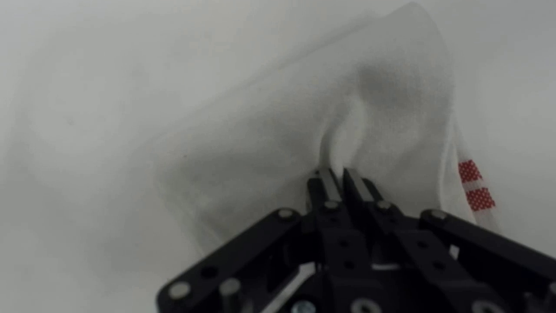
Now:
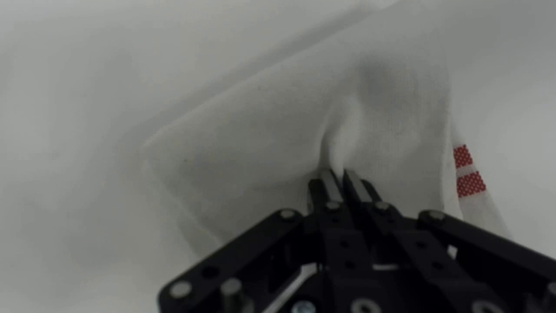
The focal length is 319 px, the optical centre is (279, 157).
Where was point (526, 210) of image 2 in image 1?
out of view
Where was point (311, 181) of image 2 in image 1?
moved
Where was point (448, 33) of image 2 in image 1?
out of view
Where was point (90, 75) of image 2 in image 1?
hidden
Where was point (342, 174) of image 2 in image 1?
moved
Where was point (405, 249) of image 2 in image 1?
on the gripper
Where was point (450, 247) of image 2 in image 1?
on the gripper
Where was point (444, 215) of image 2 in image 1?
on the gripper
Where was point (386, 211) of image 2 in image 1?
on the gripper
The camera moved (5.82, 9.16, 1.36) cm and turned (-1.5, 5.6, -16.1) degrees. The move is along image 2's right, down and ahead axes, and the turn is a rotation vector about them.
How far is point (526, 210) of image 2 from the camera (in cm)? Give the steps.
Same point in image 1: out of view, so can't triangulate
Estimated depth ≈ 17.4 cm
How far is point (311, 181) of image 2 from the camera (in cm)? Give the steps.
Same point in image 1: it moved, so can't triangulate
Estimated depth ≈ 16.6 cm
